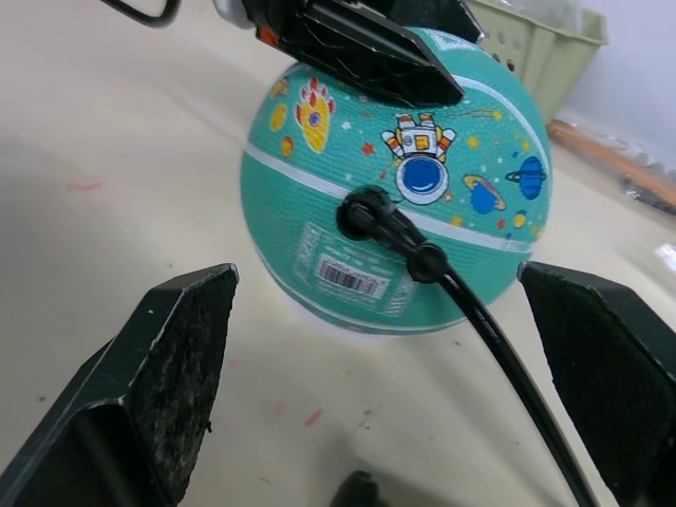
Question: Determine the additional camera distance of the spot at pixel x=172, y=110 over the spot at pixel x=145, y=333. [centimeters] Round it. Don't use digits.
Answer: Thirty-two centimetres

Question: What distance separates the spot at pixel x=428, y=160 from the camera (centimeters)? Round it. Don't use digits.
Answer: Seventeen centimetres

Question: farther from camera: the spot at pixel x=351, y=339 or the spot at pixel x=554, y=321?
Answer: The spot at pixel x=351, y=339

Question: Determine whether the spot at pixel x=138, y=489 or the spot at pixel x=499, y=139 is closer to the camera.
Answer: The spot at pixel x=138, y=489

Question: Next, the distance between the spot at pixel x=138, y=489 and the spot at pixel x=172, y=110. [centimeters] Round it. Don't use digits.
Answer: Thirty-nine centimetres

